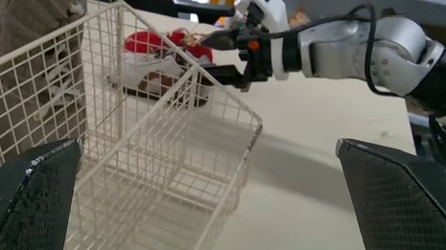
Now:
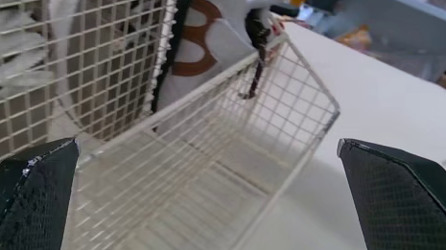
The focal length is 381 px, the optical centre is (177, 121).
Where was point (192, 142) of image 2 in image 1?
[139, 178]
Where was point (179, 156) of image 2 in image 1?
[130, 194]
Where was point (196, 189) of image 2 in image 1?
[151, 222]
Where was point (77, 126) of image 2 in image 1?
hidden
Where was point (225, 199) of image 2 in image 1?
[180, 225]
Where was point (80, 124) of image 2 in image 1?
hidden
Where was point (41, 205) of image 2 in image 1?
on the gripper
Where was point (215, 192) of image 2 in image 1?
[169, 220]
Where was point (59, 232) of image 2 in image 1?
on the gripper
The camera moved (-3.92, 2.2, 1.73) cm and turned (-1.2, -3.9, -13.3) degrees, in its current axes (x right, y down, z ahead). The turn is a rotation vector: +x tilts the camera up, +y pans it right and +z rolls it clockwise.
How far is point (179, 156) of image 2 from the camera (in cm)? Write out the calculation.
In image 1: (130, 194)
Lens distortion: small
Corrected for the turn = (130, 194) rotated by (1.2, 3.9, 13.3) degrees = (142, 176)
Shift in x = 142 - 179 = -37 px
Pixels from centre = 142 - 177 = -35 px
Depth = (focal length * move right - pixels from centre * move ahead) / shift = (381 * (-3.92) - (-35) * 1.73) / (-37) = (-1493.52 - (-60.55)) / (-37) = -1432.97 / (-37) = 38.7 cm
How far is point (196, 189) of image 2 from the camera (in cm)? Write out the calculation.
In image 1: (151, 222)
Lens distortion: small
Corrected for the turn = (151, 222) rotated by (1.2, 3.9, 13.3) degrees = (155, 208)
Shift in x = 155 - 196 = -41 px
Pixels from centre = 155 - 177 = -22 px
Depth = (focal length * move right - pixels from centre * move ahead) / shift = (381 * (-3.92) - (-22) * 1.73) / (-41) = (-1493.52 - (-38.06)) / (-41) = -1455.46 / (-41) = 35.5 cm
